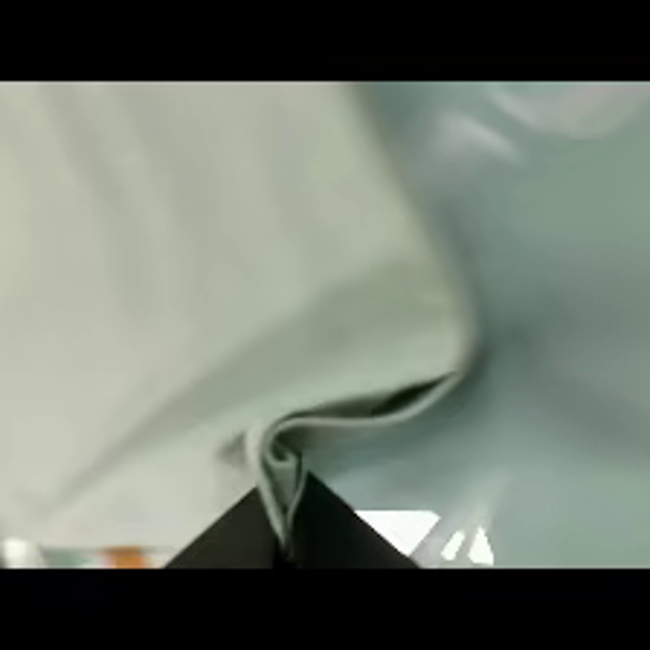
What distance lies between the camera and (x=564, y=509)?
0.163 meters

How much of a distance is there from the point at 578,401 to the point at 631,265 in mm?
34

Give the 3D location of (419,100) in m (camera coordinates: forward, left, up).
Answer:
(0.134, -0.028, 0.053)

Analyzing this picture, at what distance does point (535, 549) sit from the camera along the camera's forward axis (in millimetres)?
174

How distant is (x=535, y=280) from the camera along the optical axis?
0.139 metres

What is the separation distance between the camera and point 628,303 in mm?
130

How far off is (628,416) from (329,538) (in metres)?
0.069

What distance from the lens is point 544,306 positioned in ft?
0.462

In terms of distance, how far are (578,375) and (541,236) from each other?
0.106 ft

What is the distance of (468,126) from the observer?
13.0cm

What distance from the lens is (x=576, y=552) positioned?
167mm

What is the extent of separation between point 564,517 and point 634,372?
4.6cm

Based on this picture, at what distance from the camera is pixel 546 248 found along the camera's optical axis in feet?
0.441

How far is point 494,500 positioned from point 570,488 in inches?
0.86

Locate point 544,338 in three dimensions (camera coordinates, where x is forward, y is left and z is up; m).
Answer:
(0.145, -0.057, 0.005)

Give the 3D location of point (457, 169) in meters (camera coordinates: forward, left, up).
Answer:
(0.137, -0.036, 0.039)

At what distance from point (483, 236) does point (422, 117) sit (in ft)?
0.091

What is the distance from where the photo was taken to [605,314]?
0.439ft
